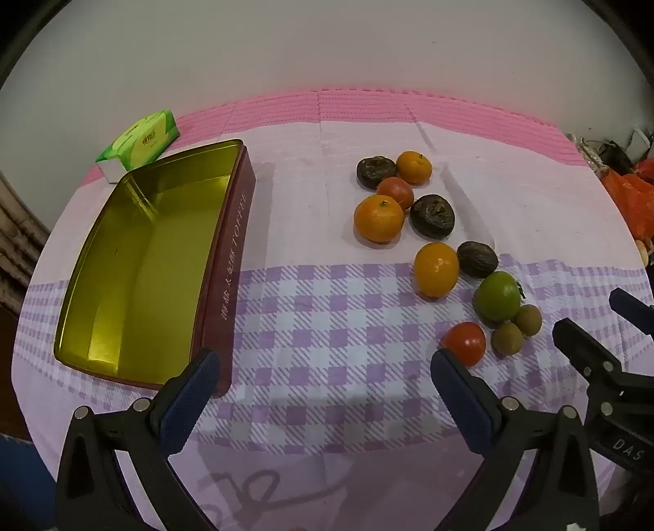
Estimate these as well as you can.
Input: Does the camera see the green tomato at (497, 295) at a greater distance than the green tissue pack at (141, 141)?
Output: No
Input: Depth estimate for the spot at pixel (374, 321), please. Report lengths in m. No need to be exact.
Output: 0.17 metres
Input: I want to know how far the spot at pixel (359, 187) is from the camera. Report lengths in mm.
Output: 241 millimetres
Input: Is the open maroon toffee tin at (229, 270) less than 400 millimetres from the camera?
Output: Yes
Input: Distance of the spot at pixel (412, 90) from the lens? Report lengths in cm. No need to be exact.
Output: 37 centimetres
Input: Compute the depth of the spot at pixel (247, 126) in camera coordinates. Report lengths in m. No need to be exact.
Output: 0.33 metres
